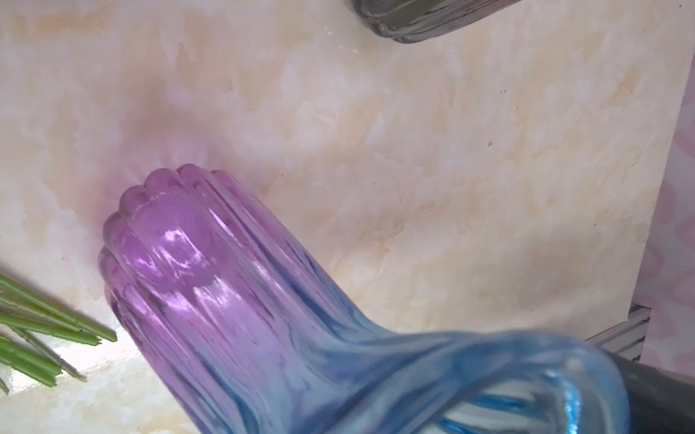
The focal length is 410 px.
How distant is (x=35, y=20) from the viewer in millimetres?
187

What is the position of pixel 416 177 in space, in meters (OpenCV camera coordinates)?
(0.051, -0.029, 0.370)

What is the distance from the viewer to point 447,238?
1.338 feet

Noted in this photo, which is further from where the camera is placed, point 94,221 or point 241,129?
point 241,129

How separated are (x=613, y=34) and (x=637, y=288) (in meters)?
0.378

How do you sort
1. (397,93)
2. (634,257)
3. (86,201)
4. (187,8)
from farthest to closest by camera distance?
(634,257), (397,93), (187,8), (86,201)

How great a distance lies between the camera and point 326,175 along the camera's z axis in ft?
1.031

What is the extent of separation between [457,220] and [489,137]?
0.072 metres

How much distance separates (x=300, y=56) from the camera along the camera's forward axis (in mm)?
285

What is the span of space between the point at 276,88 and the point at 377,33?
0.081 metres

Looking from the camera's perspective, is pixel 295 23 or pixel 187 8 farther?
pixel 295 23

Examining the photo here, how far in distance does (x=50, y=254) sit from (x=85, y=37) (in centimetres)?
11.5

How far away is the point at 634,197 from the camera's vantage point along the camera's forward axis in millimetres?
590

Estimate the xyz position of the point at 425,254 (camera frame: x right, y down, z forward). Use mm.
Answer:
(65, 34, 396)

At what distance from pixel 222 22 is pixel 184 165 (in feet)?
0.270

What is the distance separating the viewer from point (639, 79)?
1.756ft

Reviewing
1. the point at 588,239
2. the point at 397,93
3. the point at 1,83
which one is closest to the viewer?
the point at 1,83

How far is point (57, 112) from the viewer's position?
7.79 inches

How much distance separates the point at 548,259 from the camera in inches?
20.17

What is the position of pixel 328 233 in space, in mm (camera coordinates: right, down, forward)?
(-18, 12, 325)

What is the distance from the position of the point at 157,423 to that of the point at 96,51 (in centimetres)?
23.4

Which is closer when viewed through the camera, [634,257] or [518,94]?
[518,94]

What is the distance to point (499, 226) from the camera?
1.474 feet
